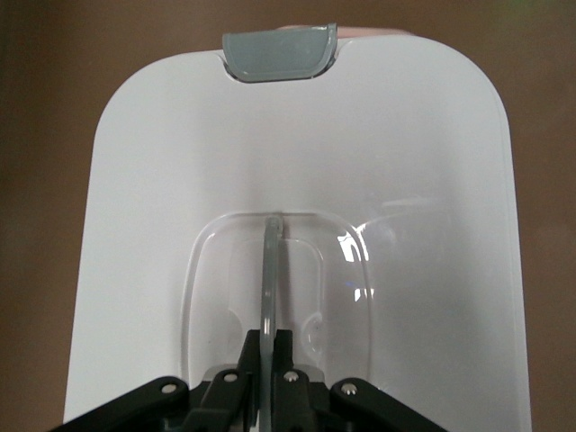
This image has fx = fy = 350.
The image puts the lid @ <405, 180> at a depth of 186 mm.
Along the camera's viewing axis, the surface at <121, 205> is 199 mm out.
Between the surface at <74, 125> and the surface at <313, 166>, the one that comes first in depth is the surface at <313, 166>.
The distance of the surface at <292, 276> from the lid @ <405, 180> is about 79 mm.
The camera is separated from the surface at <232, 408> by 98 mm.
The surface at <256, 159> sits 198 mm from the camera.
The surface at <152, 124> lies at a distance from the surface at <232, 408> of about 168 mm.
